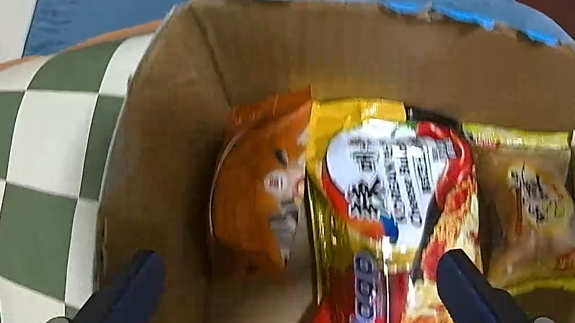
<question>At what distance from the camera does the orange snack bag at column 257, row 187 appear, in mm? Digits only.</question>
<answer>150</answer>
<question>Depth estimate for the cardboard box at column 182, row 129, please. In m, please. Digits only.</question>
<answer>0.142</answer>
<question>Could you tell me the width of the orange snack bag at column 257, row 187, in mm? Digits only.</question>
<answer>39</answer>
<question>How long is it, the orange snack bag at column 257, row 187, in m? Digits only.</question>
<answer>0.083</answer>
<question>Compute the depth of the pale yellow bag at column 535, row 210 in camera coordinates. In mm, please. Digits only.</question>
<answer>155</answer>
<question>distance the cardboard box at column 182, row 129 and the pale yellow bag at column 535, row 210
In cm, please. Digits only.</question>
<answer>17.8</answer>
